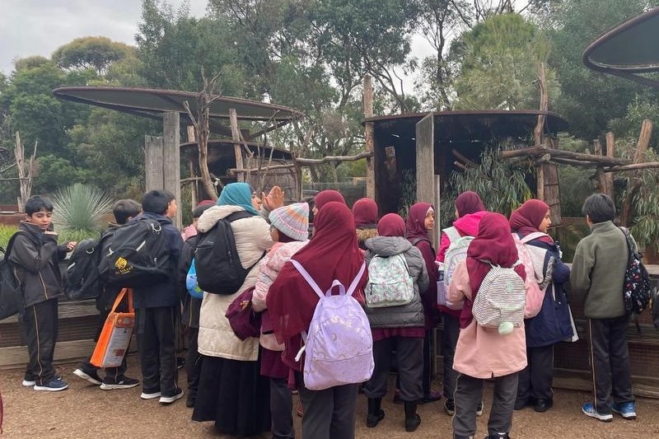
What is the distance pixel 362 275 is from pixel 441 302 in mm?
1224

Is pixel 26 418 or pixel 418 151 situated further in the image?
pixel 418 151

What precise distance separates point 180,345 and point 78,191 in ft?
20.3

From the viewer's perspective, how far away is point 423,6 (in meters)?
22.8

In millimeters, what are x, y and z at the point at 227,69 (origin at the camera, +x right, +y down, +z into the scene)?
(-3254, -4796, 16797)

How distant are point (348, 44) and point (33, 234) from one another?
19.9 meters

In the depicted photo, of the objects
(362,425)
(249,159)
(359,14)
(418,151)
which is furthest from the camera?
(359,14)

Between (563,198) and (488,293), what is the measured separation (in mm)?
8542

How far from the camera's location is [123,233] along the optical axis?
4082mm

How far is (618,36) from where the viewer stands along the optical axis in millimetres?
5359

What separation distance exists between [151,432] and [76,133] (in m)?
19.7

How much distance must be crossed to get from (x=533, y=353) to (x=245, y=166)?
737cm

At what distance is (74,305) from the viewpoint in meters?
5.11

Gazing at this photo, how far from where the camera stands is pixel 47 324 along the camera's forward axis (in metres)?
4.43

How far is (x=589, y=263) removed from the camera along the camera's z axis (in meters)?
3.74

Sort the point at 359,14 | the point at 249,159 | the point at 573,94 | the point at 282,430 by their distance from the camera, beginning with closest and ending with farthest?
the point at 282,430 → the point at 249,159 → the point at 573,94 → the point at 359,14

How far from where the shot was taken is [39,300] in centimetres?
434

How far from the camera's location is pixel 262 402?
11.8 feet

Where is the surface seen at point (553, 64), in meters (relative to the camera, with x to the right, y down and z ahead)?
(5.74, -3.96, 13.43)

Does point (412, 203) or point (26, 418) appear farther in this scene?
point (412, 203)

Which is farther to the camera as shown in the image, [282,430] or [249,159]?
[249,159]

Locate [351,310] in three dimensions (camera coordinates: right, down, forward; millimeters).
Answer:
(108, 447, 2590)

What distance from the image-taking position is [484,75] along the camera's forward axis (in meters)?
14.1
